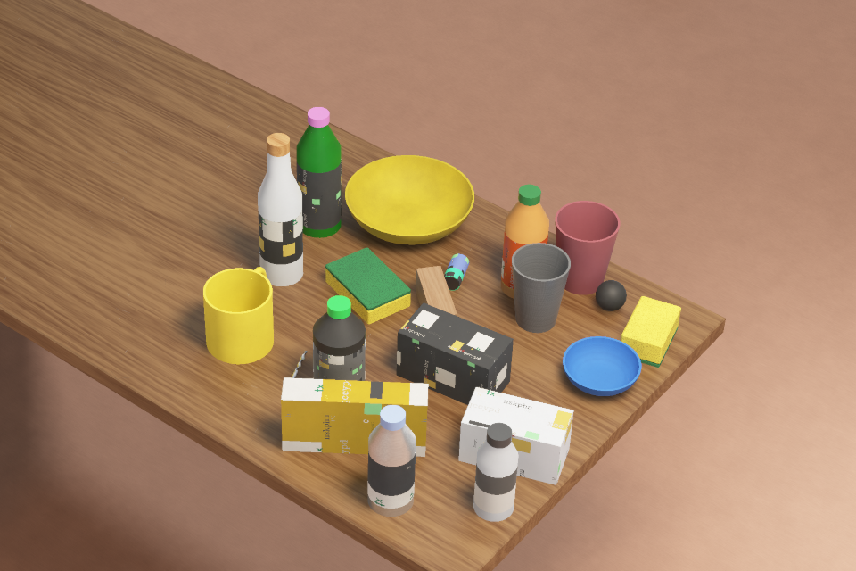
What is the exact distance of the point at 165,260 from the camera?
8.634 ft

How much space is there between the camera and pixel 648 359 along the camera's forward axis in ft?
8.18

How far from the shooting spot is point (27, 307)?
2549 mm

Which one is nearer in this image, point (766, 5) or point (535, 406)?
point (535, 406)

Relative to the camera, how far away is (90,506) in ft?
10.36

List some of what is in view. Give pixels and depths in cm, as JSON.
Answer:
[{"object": "bottle", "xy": [496, 475], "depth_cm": 223.0}]

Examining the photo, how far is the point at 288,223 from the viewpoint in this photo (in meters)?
2.53

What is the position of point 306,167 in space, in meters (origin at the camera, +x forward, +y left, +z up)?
(2.600, 0.169, 0.164)

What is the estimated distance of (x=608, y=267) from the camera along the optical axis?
265.0 cm

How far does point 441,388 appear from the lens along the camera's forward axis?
2.44 m

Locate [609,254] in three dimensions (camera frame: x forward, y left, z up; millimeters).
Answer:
(2565, -248, 42)

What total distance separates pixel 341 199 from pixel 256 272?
0.779 ft

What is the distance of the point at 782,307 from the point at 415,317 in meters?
1.34

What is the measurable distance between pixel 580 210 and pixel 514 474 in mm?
491

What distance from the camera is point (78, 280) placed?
8.509 feet

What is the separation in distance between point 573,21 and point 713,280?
0.92 meters

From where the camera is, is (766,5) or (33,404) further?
(766,5)

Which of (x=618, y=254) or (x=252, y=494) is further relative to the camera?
(x=618, y=254)
